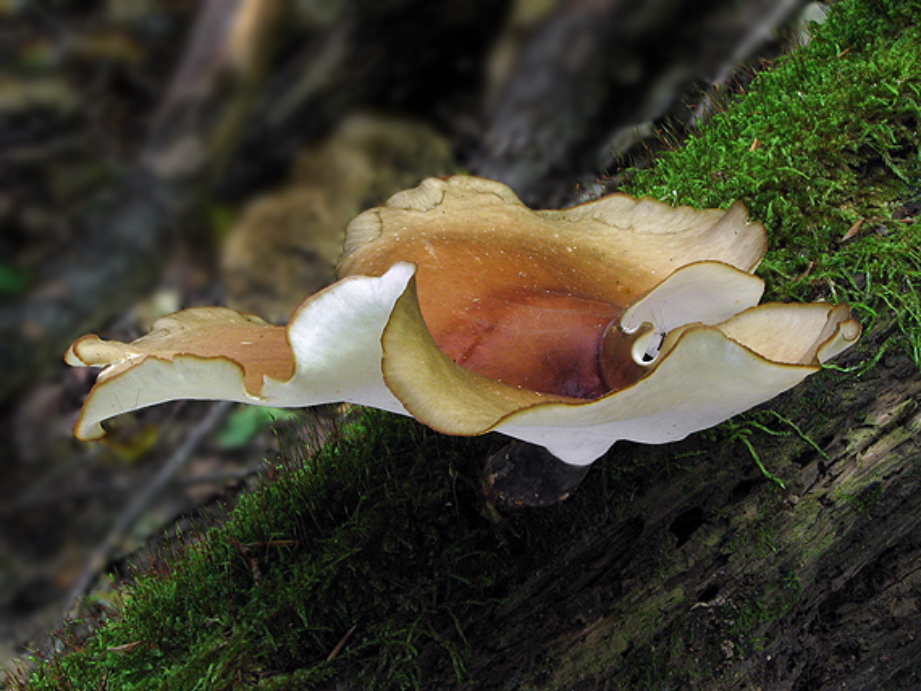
Input: What is the longest measurement of the mushroom at <506, 325>? I need it in centimeters.
Output: 12.9 cm
Input: How far away from the viewer does the mushroom at <506, 325> sit? I need it in centimeters.
Output: 15.6 cm
Input: Can you estimate how wide the twig at <146, 499> actually is? I need it in centimeters.
Output: 0.5 cm
Input: The twig at <146, 499> to the mushroom at <506, 325>, how far? I need it in centimeters.
Output: 19.9 cm
